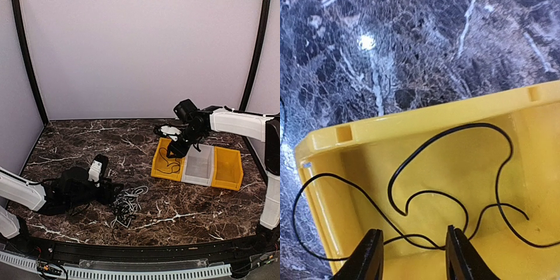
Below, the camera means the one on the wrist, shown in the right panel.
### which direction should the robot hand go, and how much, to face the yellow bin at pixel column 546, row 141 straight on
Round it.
Right by 9 cm, up by 3 cm

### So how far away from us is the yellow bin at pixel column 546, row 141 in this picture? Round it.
Approximately 12 cm

